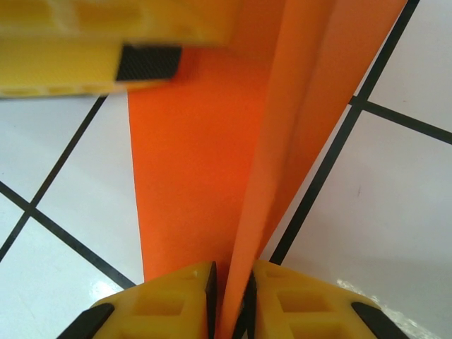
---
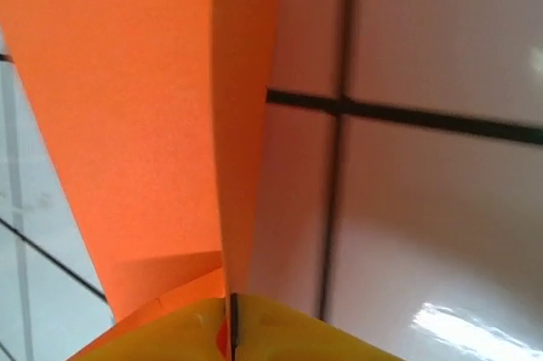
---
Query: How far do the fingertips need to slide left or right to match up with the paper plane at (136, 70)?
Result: Left by 0.019 metres.
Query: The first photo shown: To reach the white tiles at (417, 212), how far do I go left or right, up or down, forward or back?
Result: Right by 0.060 metres; up by 0.021 metres; forward by 0.006 metres.
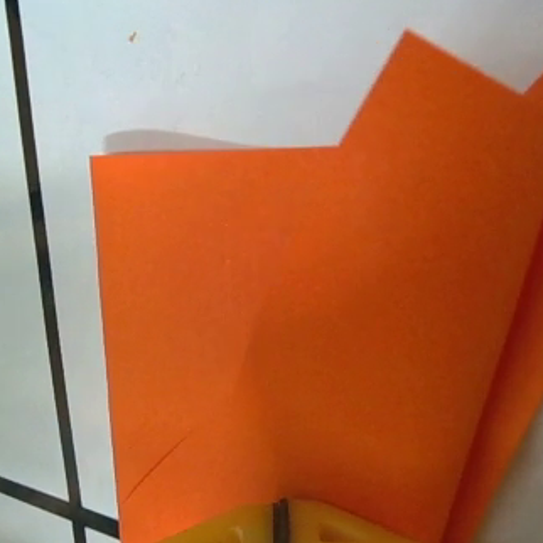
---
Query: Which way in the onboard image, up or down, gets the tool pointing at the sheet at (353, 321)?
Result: Up.
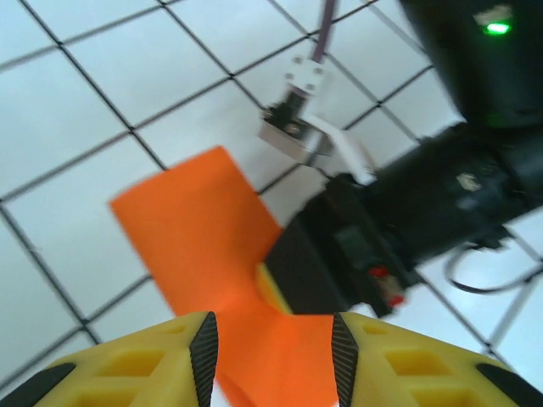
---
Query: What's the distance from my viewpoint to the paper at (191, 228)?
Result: 0.237 metres.
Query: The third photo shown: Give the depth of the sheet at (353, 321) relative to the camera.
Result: 0.081 metres.
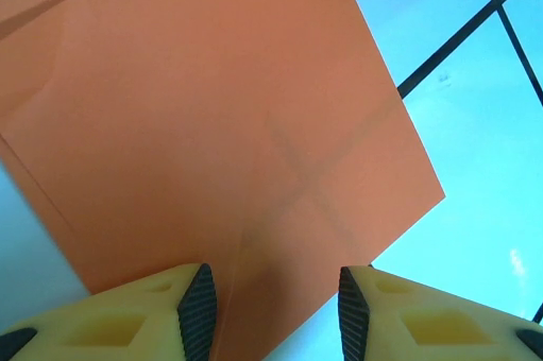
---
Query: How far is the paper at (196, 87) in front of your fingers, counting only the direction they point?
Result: 0.023 metres.
